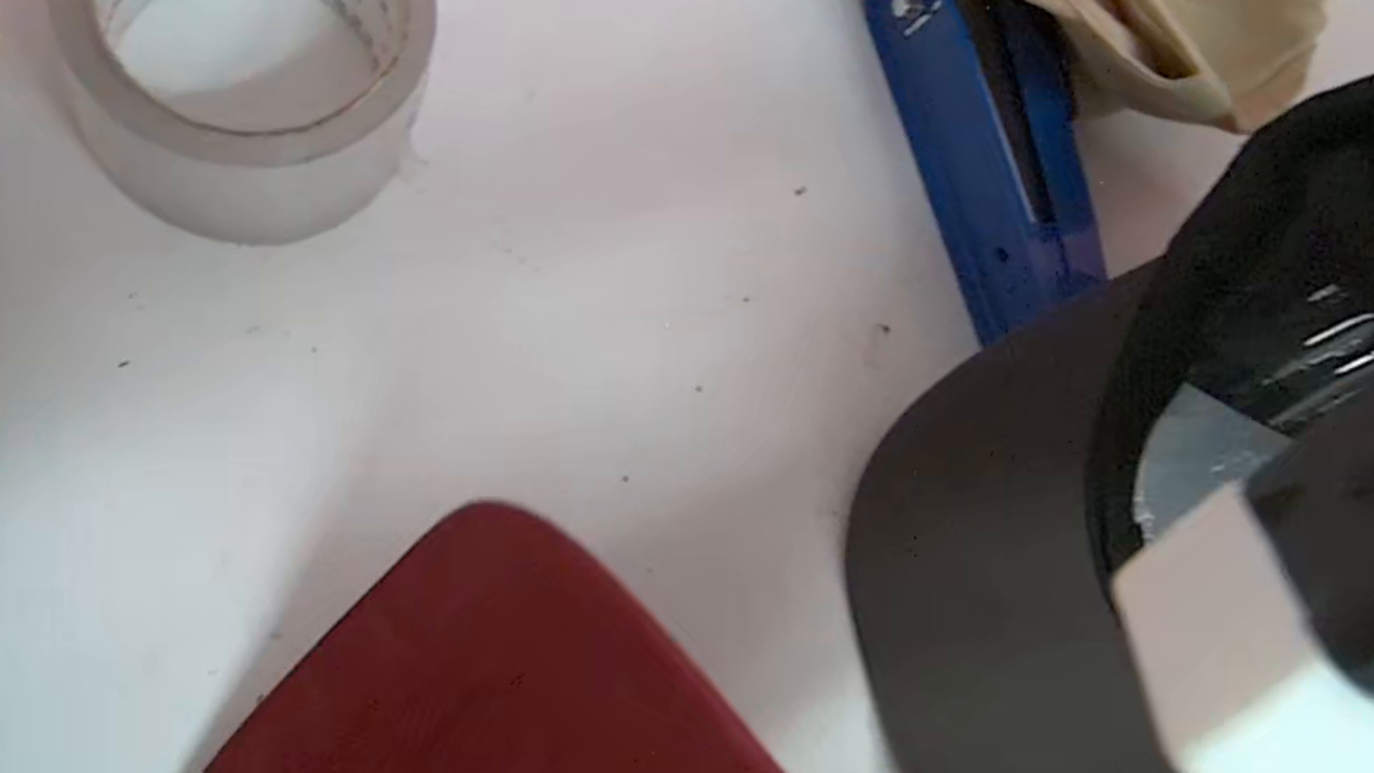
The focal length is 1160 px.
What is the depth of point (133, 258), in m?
0.321
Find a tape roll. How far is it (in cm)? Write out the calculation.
Pixel: (218, 161)
Edge pixels: (50, 1), (424, 75)
Apparent size = √((424 − 50)² + (75 − 1)²) = 381 px
Physical size ≈ 9.5 cm
Depth = focal length × physical size ÷ apparent size = 1160 × 9.5 ÷ 381 = 28.9 cm
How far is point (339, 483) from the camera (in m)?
0.317
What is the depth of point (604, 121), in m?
0.384
